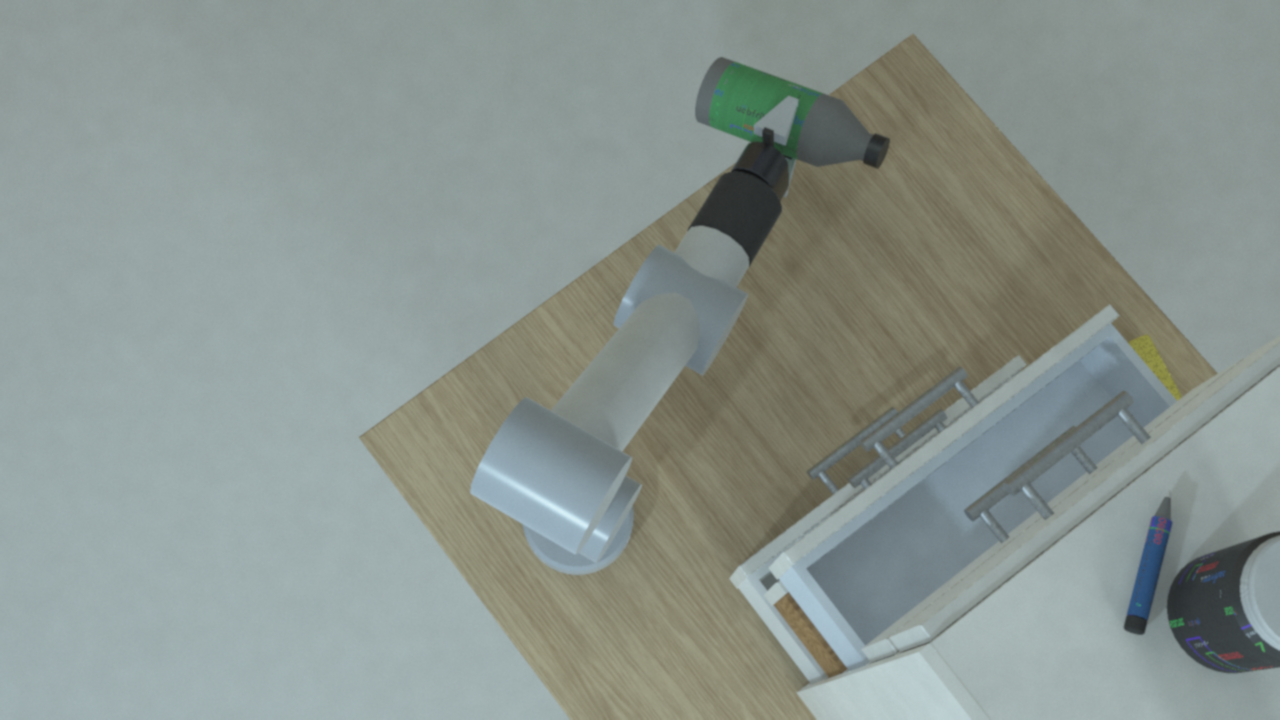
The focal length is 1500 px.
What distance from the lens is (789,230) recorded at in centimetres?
156.3

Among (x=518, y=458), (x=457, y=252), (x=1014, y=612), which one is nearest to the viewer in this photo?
(x=1014, y=612)

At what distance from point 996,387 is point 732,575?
1.008 ft

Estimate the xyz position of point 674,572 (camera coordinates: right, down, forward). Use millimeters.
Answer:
(34, 208, 1467)

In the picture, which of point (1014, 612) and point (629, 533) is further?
point (629, 533)

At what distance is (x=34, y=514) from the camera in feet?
7.28

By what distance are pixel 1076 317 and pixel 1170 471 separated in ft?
2.07

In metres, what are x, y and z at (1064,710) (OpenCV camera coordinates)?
(0.255, 0.211, 0.900)

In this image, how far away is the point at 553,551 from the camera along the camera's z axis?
1.43 meters

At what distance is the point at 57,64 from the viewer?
2.41m

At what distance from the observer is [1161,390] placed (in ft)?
3.97

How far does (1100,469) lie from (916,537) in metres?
0.22

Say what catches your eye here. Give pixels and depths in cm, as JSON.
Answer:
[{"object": "bottle", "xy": [812, 126], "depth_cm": 135.7}]

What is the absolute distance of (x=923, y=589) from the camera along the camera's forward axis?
1240mm

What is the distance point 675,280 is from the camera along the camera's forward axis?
1273 millimetres

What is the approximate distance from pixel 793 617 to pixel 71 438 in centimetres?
137.7

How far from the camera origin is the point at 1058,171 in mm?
2414

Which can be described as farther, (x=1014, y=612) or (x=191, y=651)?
(x=191, y=651)
